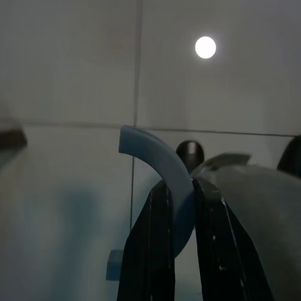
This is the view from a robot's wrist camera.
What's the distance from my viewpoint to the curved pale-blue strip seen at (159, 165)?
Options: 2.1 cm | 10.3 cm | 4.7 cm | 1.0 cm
10.3 cm
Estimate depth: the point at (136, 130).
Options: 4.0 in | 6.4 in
4.0 in
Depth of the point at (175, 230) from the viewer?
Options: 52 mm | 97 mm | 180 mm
97 mm
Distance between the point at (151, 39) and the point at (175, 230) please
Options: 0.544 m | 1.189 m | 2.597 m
0.544 m
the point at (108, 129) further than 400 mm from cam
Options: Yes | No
Yes
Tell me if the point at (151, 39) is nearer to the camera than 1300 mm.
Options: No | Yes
Yes
